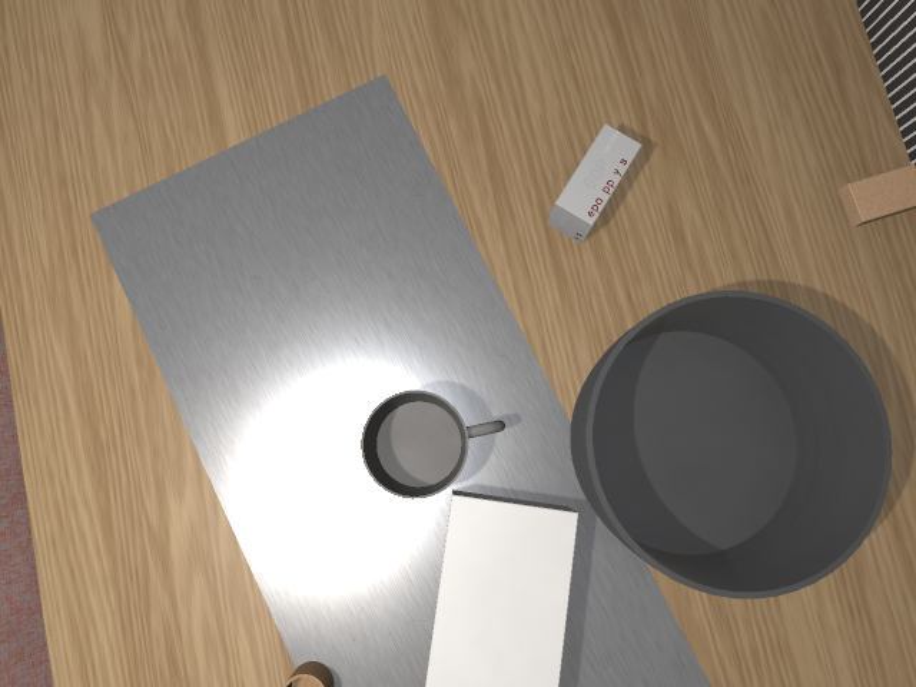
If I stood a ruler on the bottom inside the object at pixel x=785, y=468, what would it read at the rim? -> About 5 inches
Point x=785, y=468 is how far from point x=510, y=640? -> About 12 inches
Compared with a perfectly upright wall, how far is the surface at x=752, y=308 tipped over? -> About 1°
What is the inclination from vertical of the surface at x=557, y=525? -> About 90°
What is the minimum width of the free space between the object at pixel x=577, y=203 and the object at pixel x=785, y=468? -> About 4 inches
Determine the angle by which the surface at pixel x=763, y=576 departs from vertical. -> About 2°
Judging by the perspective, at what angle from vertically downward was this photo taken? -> About 8°
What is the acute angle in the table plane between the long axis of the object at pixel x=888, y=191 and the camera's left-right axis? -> About 17°
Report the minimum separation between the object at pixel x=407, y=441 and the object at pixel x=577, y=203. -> About 7 inches
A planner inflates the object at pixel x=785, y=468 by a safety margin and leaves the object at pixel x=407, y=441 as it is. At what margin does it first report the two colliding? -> About 2 inches
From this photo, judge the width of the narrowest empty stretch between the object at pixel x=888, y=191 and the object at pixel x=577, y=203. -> About 8 inches
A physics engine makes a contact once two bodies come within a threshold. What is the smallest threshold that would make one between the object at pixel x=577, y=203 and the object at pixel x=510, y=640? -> About 10 inches
